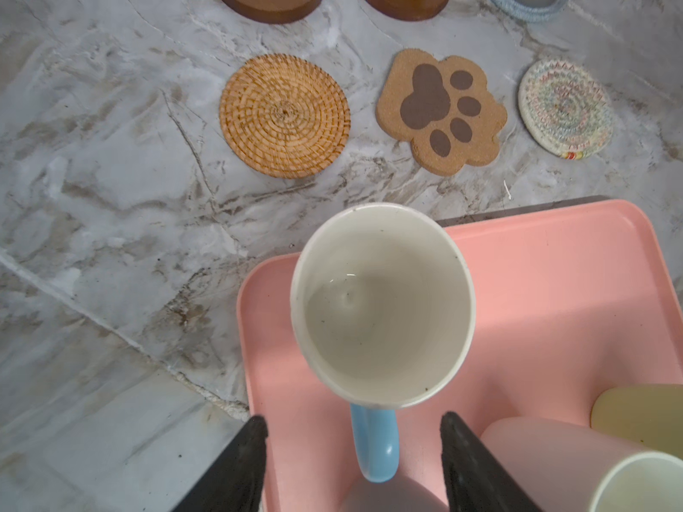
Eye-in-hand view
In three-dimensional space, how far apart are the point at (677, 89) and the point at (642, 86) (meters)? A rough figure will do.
Close to 0.05 m.

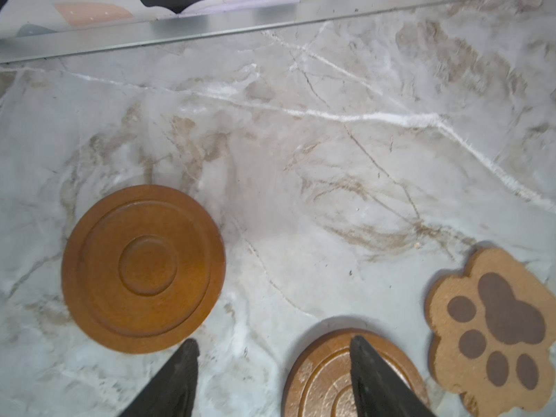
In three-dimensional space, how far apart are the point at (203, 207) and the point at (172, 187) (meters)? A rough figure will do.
Close to 0.03 m.

